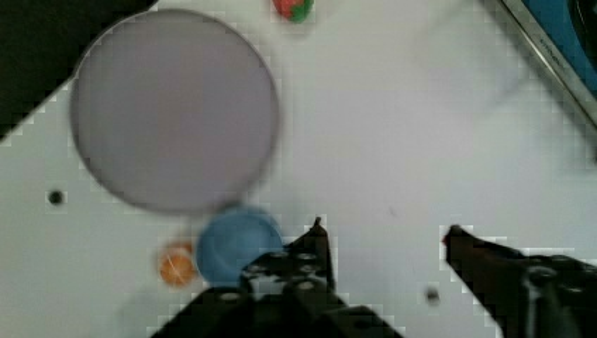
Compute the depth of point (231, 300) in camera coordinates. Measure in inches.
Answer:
4 inches, roughly.
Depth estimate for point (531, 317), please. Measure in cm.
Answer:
Looks like 12 centimetres.
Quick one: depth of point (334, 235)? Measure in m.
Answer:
That's 0.55 metres.
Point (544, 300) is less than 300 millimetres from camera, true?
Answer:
yes
